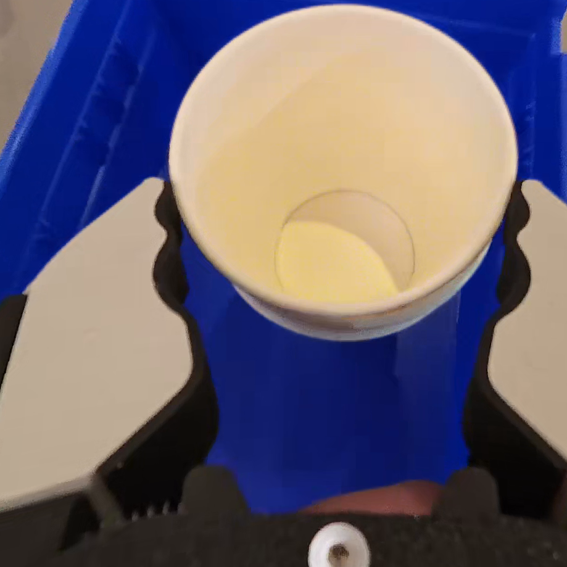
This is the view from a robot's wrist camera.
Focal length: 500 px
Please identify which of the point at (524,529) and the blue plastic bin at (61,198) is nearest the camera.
The point at (524,529).

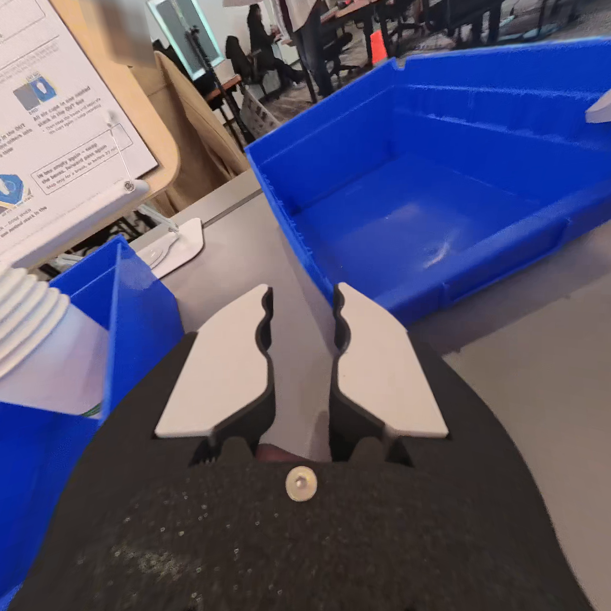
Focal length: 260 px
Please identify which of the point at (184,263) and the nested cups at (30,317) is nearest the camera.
The nested cups at (30,317).

